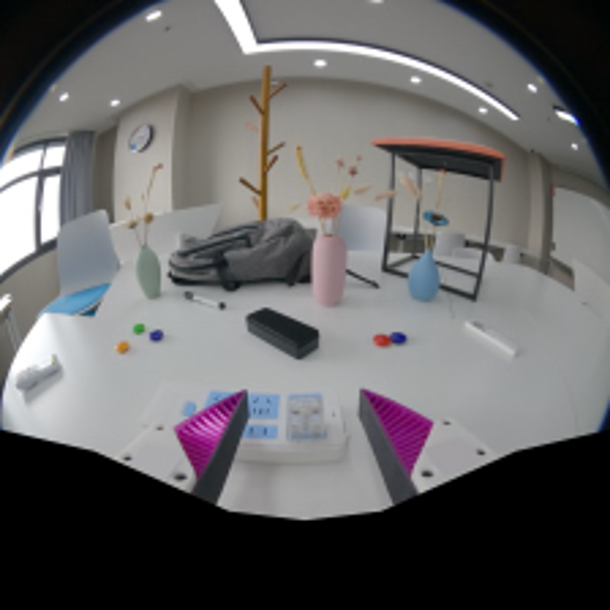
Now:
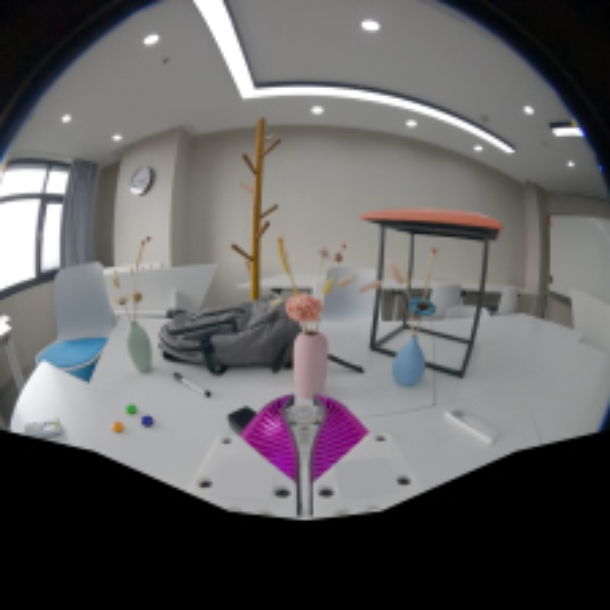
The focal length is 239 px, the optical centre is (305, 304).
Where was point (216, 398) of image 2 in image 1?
[231, 310]
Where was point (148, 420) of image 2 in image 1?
[157, 335]
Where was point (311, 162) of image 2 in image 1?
[315, 110]
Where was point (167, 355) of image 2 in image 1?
[177, 279]
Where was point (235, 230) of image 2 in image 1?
[238, 176]
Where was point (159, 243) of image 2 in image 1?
[160, 195]
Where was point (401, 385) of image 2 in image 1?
[417, 299]
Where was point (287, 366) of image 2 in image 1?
[301, 281]
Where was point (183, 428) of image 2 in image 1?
[197, 337]
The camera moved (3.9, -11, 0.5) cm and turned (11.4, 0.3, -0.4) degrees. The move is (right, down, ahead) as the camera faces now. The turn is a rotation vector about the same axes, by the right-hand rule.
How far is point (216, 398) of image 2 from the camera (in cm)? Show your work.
Same point in image 1: (231, 310)
Lens distortion: too large to triangulate
Depth by eye ~ 50.3 cm
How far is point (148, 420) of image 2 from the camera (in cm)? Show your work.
Same point in image 1: (157, 335)
Lens distortion: too large to triangulate
Depth by eye ~ 36.5 cm
